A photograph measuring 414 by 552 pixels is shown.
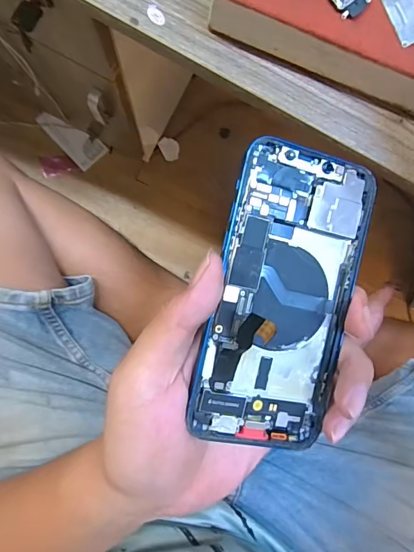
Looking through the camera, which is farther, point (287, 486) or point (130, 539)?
point (287, 486)

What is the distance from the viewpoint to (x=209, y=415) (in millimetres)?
208

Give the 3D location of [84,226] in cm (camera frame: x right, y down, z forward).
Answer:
(-11.9, -4.9, 42.2)

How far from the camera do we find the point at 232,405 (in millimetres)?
209

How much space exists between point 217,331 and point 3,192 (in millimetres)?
268

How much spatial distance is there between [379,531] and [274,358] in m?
0.329

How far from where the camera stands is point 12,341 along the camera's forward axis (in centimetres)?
36.5

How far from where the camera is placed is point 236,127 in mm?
990

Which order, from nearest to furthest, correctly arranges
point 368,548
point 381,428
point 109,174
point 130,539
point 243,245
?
point 243,245 < point 130,539 < point 368,548 < point 381,428 < point 109,174

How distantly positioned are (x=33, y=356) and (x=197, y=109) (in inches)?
29.76

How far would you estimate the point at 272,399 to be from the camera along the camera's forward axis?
21.8 centimetres

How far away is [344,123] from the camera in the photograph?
0.853ft

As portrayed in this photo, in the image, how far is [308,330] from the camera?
220 mm

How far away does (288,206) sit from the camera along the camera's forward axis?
0.678 feet

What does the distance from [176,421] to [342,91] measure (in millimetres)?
214

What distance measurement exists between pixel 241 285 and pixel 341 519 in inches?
13.61

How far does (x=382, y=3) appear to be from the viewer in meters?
0.219

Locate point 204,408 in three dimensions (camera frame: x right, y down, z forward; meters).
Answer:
(-0.001, 0.063, 0.206)

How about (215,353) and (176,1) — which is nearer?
(215,353)

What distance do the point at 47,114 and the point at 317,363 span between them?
93.1 centimetres

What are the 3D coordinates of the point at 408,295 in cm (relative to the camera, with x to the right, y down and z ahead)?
(49.9, 4.8, 104.6)

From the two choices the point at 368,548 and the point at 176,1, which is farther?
the point at 368,548

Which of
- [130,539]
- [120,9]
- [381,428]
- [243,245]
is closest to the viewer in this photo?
[243,245]
